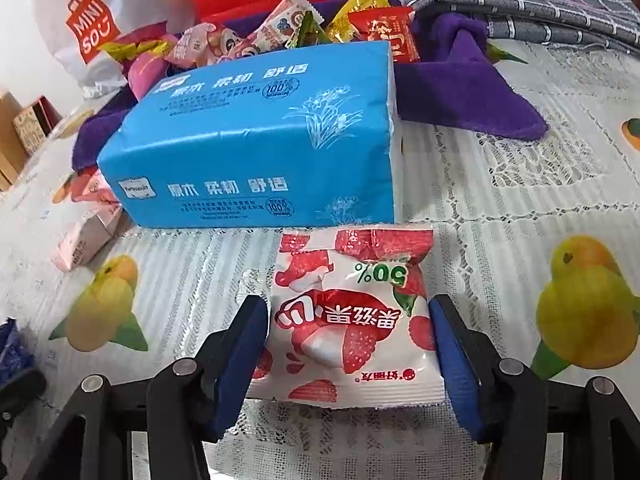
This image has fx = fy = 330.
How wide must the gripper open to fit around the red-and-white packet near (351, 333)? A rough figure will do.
5 centimetres

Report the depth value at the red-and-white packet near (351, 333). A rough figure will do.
10 centimetres

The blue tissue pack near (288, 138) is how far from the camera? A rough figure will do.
12 centimetres

